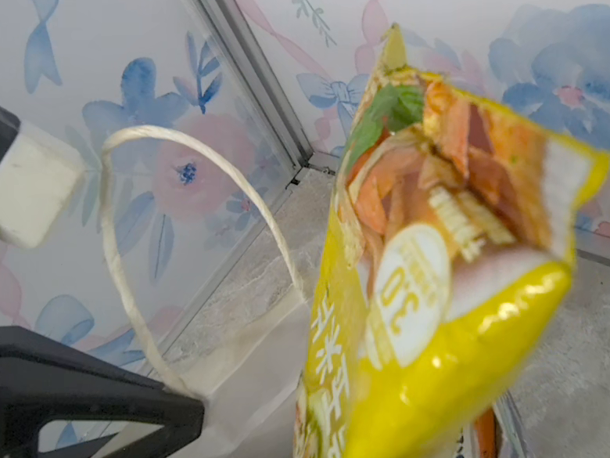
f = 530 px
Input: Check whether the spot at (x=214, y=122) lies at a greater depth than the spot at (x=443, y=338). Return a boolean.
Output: true
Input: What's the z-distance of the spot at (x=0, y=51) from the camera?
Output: 49.8 centimetres
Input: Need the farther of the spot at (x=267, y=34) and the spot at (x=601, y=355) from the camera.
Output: the spot at (x=267, y=34)
